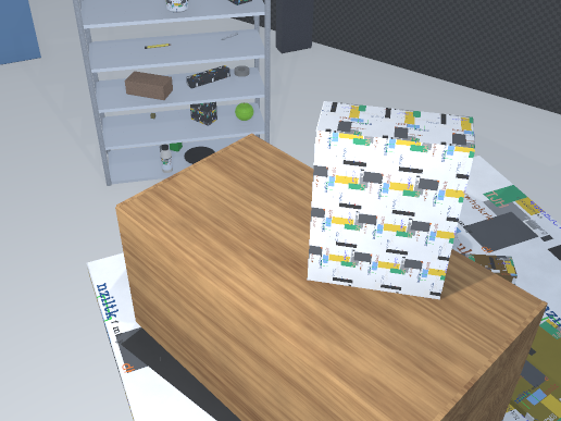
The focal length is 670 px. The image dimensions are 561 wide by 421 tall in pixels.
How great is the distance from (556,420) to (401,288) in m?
0.34

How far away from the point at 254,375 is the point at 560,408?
44.4 cm

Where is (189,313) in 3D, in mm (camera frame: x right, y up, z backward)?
(-122, -139, -901)

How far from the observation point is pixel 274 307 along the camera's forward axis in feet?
2.57

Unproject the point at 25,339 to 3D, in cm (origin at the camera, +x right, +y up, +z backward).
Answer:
(-82.8, -42.0, -216.7)

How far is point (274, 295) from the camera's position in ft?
2.62

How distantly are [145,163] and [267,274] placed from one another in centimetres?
216.9

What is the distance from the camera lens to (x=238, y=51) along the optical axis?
8.480 feet

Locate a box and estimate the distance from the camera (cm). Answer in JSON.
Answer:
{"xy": [387, 197], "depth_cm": 71.6}

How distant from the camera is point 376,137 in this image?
2.204 feet

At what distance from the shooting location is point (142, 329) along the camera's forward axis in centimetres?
106.1

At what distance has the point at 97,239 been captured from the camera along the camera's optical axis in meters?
2.54

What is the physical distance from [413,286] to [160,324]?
0.40m

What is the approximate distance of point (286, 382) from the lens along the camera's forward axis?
2.581ft

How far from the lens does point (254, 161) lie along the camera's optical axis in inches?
39.66
